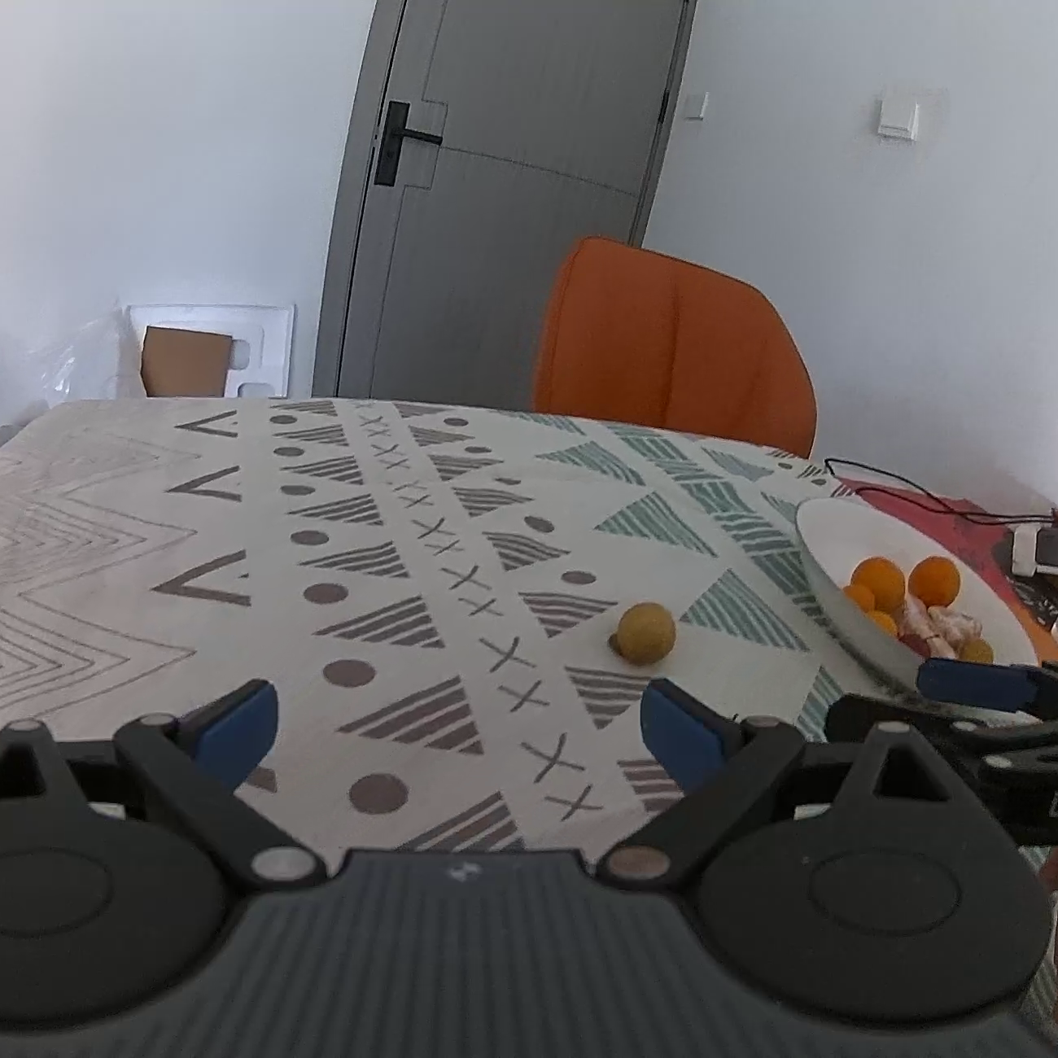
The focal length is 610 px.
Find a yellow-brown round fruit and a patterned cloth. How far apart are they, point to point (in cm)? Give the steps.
Yellow-brown round fruit: pixel (647, 630), depth: about 24.5 cm
Patterned cloth: pixel (426, 574), depth: about 27.0 cm
Gap in the image plane: about 9.7 cm
Depth gap = 27.0 - 24.5 = 2.5 cm
Total distance = sqrt(gap in the image plane^2 + depth gap^2) = sqrt(9.7^2 + 2.5^2) = 10.0 cm
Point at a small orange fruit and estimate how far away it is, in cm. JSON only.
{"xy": [937, 582], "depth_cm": 31.4}
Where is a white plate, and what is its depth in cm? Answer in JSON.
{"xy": [841, 534], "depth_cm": 36.1}
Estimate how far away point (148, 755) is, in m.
0.079
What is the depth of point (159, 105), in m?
1.055
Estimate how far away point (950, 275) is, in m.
0.698
